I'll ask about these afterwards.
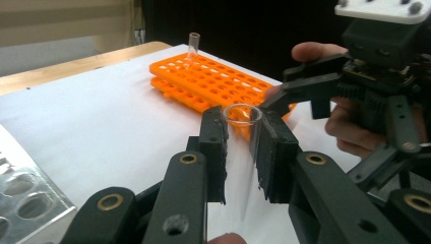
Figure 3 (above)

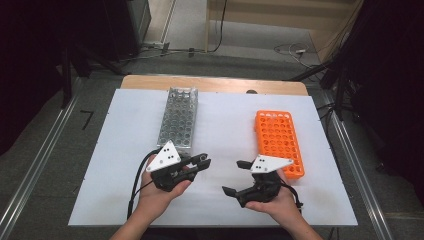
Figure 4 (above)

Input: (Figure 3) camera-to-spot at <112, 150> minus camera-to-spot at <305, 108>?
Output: around -16.7 cm
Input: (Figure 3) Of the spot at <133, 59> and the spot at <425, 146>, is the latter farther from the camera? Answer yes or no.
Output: no
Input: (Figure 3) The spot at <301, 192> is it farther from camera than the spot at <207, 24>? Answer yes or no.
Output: no
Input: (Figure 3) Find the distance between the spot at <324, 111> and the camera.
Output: around 21.4 cm
